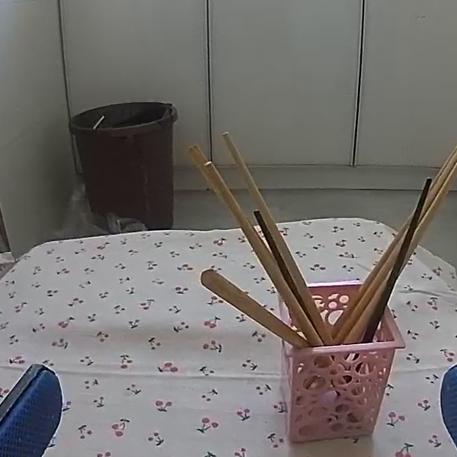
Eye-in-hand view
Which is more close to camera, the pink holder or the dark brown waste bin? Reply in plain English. Closer: the pink holder
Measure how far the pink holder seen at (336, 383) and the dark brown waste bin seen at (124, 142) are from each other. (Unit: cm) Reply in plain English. Around 81.7 centimeters, point to point.
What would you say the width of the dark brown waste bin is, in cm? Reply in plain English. I'd put it at 21.9 centimeters.
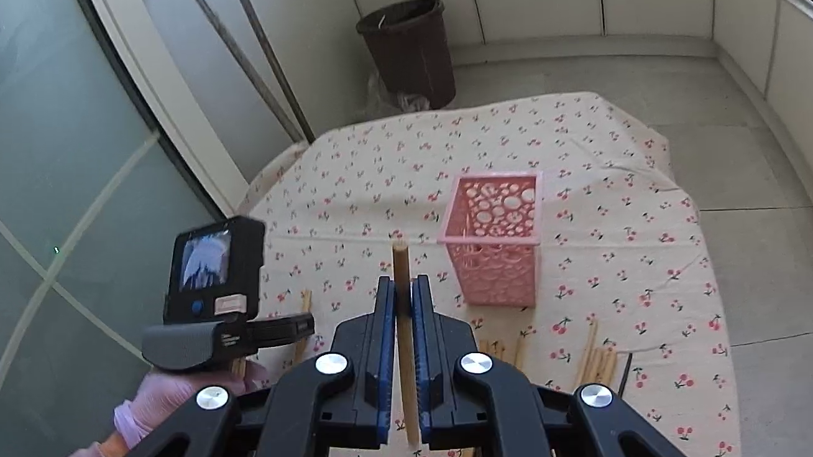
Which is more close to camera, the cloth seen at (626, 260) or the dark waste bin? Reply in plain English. Closer: the cloth
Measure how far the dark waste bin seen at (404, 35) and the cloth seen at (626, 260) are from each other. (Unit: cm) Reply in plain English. Around 82.3 centimeters, point to point.
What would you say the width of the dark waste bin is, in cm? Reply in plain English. I'd put it at 21.8 centimeters.
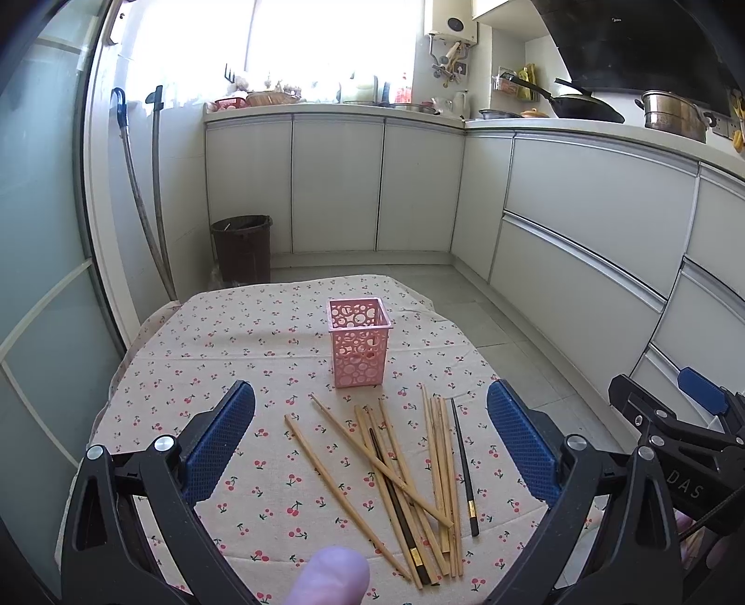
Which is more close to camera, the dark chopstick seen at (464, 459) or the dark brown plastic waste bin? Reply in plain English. Closer: the dark chopstick
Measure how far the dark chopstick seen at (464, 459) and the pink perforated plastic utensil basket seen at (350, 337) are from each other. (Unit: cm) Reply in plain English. Around 20.3 centimeters, point to point.
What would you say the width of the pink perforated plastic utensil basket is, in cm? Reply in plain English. I'd put it at 7.0 centimeters.
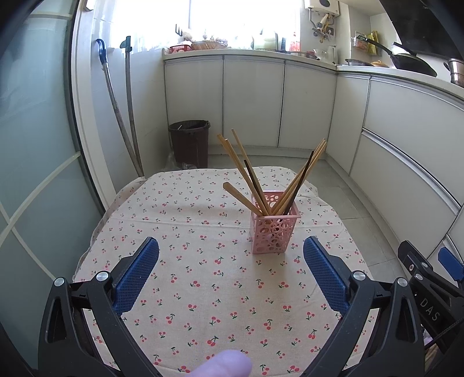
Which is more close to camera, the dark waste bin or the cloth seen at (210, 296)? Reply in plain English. Closer: the cloth
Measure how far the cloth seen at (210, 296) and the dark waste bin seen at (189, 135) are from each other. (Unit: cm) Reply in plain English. Around 87.1 centimeters, point to point.
